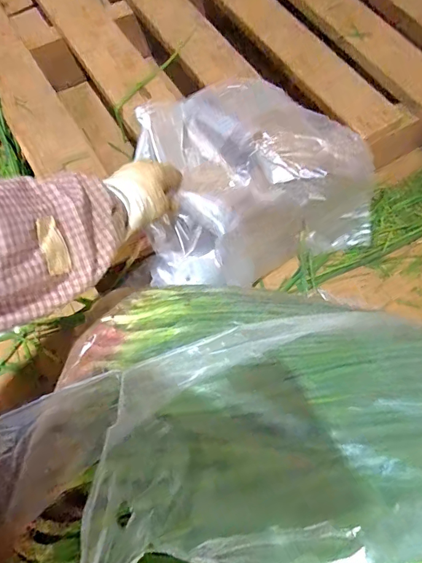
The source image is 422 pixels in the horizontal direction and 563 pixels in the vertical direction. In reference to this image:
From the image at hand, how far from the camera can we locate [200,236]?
1.685ft

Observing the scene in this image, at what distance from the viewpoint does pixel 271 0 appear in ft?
2.589

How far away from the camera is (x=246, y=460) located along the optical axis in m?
0.274

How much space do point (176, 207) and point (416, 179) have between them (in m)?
0.461

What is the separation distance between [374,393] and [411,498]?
0.217ft

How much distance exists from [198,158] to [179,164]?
0.028 metres

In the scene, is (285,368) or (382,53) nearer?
(285,368)

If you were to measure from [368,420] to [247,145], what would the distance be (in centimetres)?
40.3

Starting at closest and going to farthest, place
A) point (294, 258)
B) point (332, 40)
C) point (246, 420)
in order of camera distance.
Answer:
point (246, 420) < point (294, 258) < point (332, 40)

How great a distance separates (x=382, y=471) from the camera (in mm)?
260

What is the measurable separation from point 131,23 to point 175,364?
0.715 meters

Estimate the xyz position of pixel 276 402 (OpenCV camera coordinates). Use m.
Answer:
(0.046, 0.084, 0.294)

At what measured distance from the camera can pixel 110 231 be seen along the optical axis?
368 mm

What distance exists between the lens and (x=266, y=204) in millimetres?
564

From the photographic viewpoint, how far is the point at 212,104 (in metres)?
0.590

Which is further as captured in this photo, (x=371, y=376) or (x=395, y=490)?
(x=371, y=376)

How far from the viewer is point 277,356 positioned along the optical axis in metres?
0.321

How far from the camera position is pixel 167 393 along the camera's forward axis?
0.309 meters

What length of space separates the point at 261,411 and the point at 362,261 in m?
0.439

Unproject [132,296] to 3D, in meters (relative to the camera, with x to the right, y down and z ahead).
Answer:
(-0.079, 0.015, 0.432)

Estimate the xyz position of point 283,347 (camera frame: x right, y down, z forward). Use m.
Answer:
(0.056, 0.051, 0.327)

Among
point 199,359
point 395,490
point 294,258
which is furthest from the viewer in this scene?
point 294,258

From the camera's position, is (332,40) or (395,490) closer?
(395,490)
